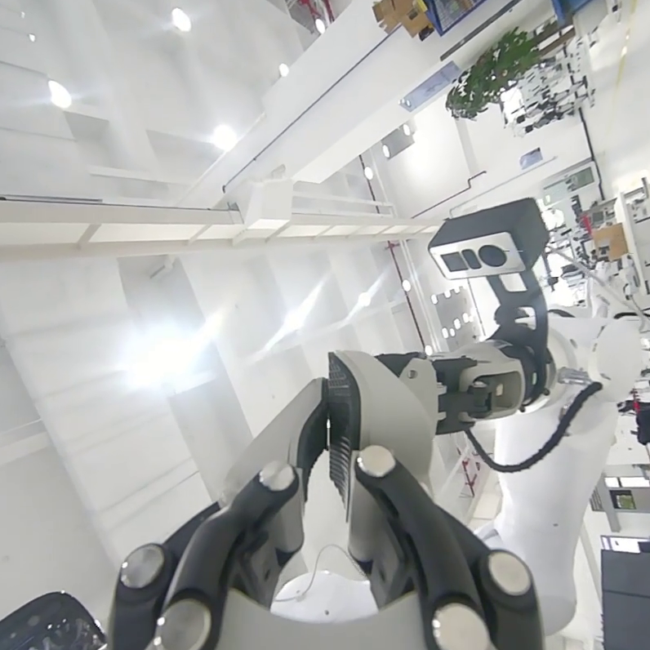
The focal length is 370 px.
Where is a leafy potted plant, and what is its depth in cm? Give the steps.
Position in the image: (513, 55)
Edges: (477, 59), (505, 90)
Size in the image = √((505 - 477)² + (90 - 59)²) = 42 px
Actual size ≈ 51.4 cm
Depth = focal length × actual size / size in the image = 370 × 51.4 / 42 = 452.8 cm
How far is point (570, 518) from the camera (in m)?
0.387
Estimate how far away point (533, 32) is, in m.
4.319
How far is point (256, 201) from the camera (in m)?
5.661
